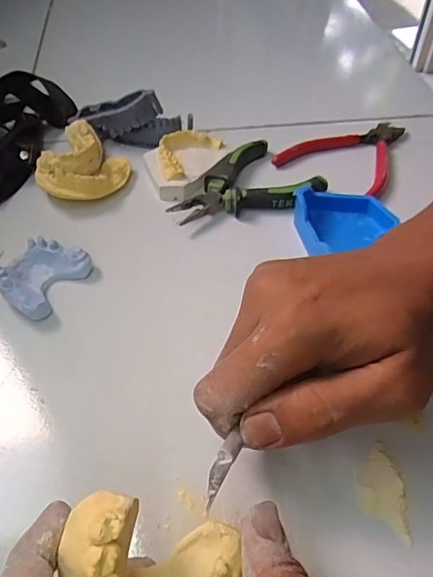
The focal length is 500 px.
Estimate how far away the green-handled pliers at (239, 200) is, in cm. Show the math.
Edge pixels: (166, 210), (328, 188)
True size parallel to the image plane ≈ 12.3 cm
Apparent size = √((328 - 166)² + (210 - 188)²) = 163 px
Depth = focal length · true size / apparent size = 500 · 12.3 / 163 = 37.7 cm
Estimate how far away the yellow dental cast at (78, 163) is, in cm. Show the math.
Edge pixels: (64, 129), (125, 185)
True size parallel to the image plane ≈ 6.6 cm
Apparent size = √((125 - 64)² + (185 - 129)²) = 83 px
Depth = focal length · true size / apparent size = 500 · 6.6 / 83 = 39.8 cm
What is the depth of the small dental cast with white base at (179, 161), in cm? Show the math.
Edge pixels: (143, 156), (223, 155)
True size parallel to the image plane ≈ 6.4 cm
Apparent size = √((223 - 143)² + (156 - 155)²) = 80 px
Depth = focal length · true size / apparent size = 500 · 6.4 / 80 = 40.0 cm
